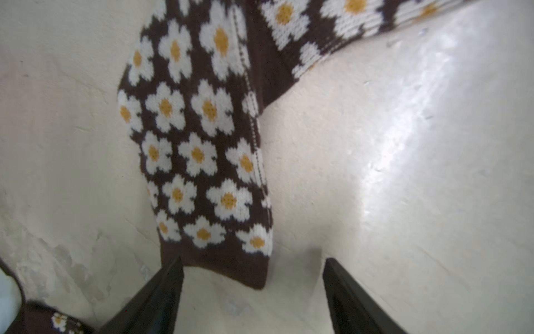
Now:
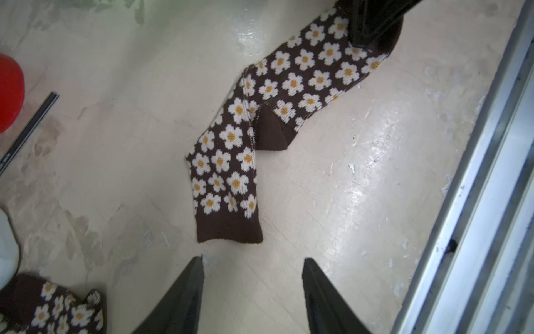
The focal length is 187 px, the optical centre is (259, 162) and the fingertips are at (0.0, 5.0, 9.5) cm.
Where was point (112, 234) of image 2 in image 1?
[103, 268]
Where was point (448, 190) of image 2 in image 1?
out of view
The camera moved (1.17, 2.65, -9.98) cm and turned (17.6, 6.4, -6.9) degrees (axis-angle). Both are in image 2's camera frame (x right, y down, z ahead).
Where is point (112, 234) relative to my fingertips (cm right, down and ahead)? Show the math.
In image 1: (103, 268)
Lens distortion: small
With the camera's turn undone = (103, 268) rotated by (-17.6, -6.4, 6.9) degrees = (-12, 355)
Shift in x = -12 - 112 = -124 px
Pixels from centre = -12 - 259 = -271 px
Depth = (focal length · move right - pixels from centre · move ahead) / shift = (187 · 1.17 - (-271) · (-9.98)) / (-124) = (218.79 - 2704.58) / (-124) = -2485.79 / (-124) = 20.0 cm
Right of the camera ≈ -15.7 cm
Down from the camera ≈ 7.2 cm
From the fingertips = (right, down, depth) - fingertips = (-15.7, 7.2, 20.0) - (0.0, 5.0, 9.5) = (-15.7, 2.2, 10.5) cm
Between the fingers? no
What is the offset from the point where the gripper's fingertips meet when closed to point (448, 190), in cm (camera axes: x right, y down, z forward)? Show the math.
In image 1: out of view, so can't triangulate
Estimated depth ≈ 16.6 cm
Right of the camera ≈ 16.9 cm
Down from the camera ≈ 2.3 cm
From the fingertips = (right, down, depth) - fingertips = (16.9, 2.3, 16.6) - (0.0, 5.0, 9.5) = (16.9, -2.7, 7.1) cm
Between the fingers? no
